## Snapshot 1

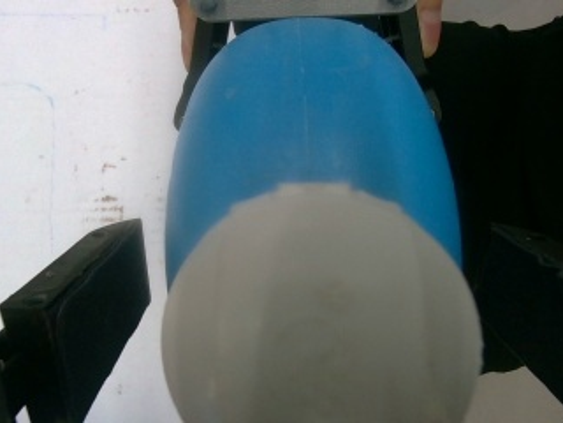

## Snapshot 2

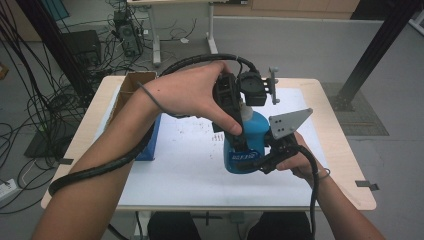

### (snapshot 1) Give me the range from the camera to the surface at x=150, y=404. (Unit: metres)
Somewhere near 0.396 meters.

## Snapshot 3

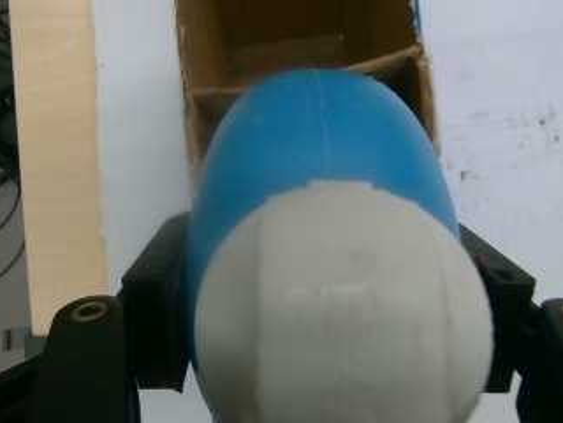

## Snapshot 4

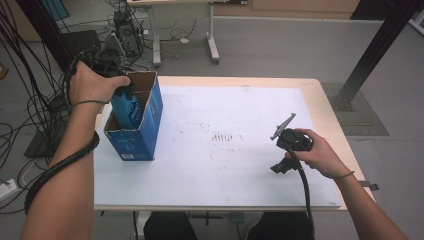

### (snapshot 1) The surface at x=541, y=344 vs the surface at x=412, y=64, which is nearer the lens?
Pretty sure it's the surface at x=541, y=344.

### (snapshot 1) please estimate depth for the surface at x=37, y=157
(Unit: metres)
Looks like 0.389 meters.

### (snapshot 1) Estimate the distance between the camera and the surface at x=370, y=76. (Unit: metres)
Around 0.092 meters.

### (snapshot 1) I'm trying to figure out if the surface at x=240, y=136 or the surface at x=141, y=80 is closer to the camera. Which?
The surface at x=240, y=136 sits closer.

